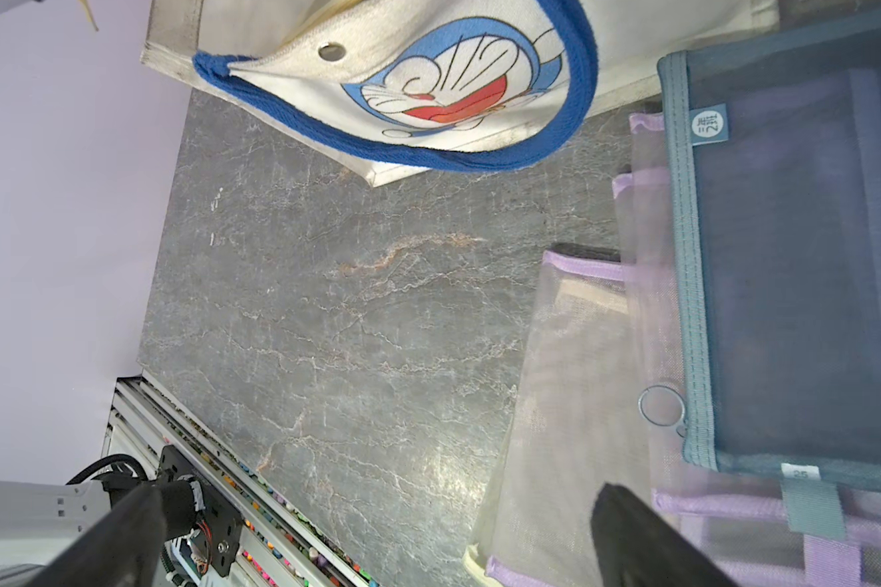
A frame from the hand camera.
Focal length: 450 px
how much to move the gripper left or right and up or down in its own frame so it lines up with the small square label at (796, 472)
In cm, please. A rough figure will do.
right: 22 cm and down: 11 cm

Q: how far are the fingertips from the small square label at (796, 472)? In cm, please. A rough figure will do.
26 cm

